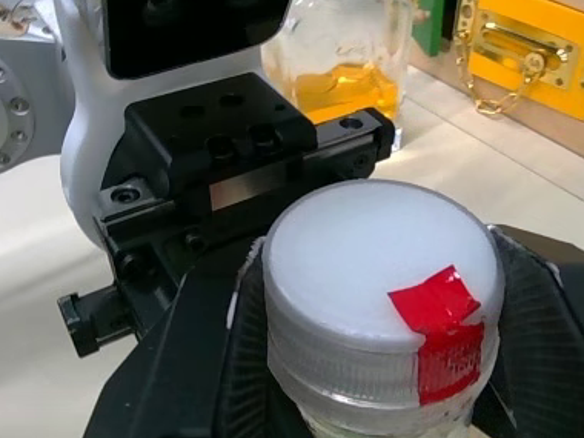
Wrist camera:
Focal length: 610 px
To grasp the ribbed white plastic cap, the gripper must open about 3.3 cm.
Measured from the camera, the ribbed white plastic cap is 9.4 cm away.
